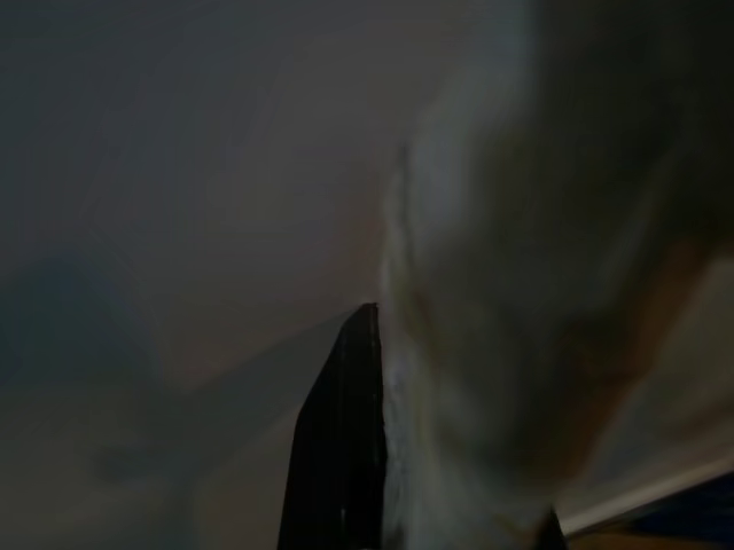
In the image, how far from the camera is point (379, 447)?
0.222 ft

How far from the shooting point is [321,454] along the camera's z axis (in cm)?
6.8

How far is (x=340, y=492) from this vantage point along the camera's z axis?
6.4cm

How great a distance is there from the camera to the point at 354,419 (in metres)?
0.071

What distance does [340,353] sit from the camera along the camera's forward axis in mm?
85
